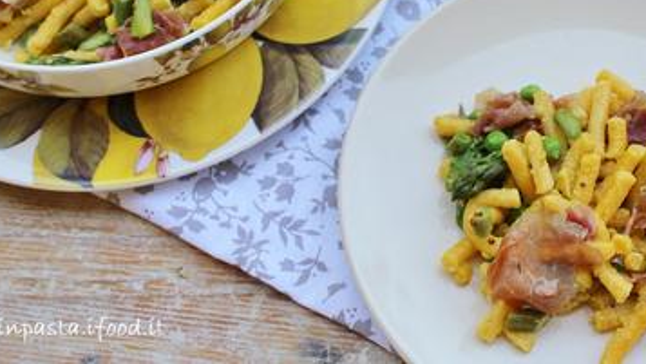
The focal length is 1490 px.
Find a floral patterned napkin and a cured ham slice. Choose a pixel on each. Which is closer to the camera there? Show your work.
Floral patterned napkin: pixel (297, 178), depth ≈ 70.5 cm
Cured ham slice: pixel (543, 259), depth ≈ 63.0 cm
Depths: 63.0 < 70.5
Closer: cured ham slice
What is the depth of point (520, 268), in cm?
62.9
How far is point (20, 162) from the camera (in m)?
0.688
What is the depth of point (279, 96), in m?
0.700
